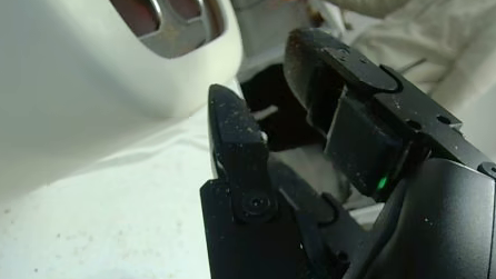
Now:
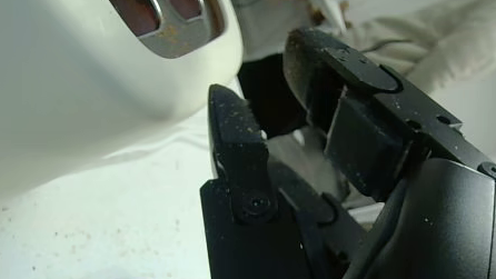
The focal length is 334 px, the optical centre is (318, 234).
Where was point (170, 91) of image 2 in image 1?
[170, 91]
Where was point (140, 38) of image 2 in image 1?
[141, 38]
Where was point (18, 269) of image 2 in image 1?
[20, 271]
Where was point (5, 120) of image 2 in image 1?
[6, 121]
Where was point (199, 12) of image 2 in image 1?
[199, 13]
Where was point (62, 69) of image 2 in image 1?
[63, 70]
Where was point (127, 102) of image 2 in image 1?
[127, 102]
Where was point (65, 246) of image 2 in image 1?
[66, 248]
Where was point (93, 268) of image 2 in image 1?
[95, 270]
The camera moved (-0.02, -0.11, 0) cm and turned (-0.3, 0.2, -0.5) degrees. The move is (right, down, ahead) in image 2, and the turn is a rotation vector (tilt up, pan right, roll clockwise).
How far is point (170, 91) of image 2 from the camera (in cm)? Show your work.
Match in image 1: (170, 91)
Lens distortion: small
Without the rotation = (170, 91) rotated by (0.3, -0.2, 0.5) degrees = (170, 87)
Parallax in y = 87 − 91 = -4 px, too small to triangulate
Estimated depth ≈ 10.4 cm
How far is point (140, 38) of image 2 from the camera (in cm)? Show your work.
Match in image 1: (141, 38)
Lens distortion: small
Without the rotation = (141, 38) rotated by (0.3, -0.2, 0.5) degrees = (141, 34)
Parallax in y = 34 − 38 = -4 px, too small to triangulate
Estimated depth ≈ 10.8 cm
